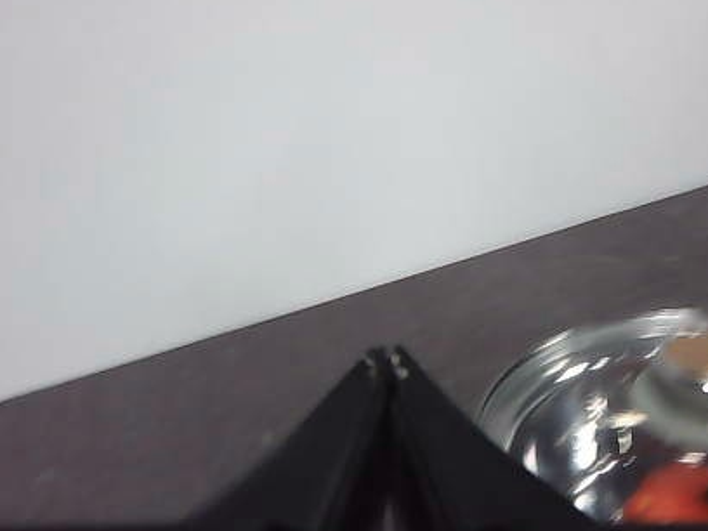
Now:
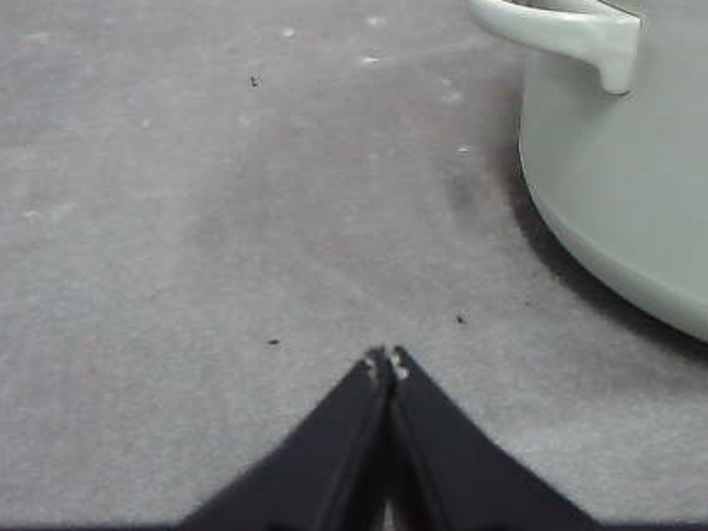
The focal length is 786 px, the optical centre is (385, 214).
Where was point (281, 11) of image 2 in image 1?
[262, 404]
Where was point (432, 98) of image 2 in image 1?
hidden
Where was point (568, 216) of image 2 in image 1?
out of view
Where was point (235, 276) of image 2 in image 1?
out of view
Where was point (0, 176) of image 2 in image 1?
out of view
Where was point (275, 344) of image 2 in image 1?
out of view
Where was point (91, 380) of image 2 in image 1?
out of view
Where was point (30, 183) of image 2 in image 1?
out of view
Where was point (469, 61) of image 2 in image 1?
hidden
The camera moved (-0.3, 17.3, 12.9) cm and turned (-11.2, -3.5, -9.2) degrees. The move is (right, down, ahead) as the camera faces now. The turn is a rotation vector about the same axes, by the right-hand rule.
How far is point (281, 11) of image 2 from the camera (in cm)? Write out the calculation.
In image 1: (262, 404)
Lens distortion: small
Without the rotation = (262, 404) rotated by (11.2, 3.5, 9.2) degrees = (297, 229)
Parallax in y = 229 - 11 = 218 px
Pixels from centre = 229 - 214 = 15 px
Depth = (focal length * move down - pixels from centre * move ahead) / parallax = (786 * 17.3 - 15 * 12.9) / 218 = (13597.8 - 193.5) / 218 = 13404.3 / 218 = 61.5 cm
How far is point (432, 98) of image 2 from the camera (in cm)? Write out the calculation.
In image 1: hidden, so can't triangulate
Estimated depth: about 47.4 cm
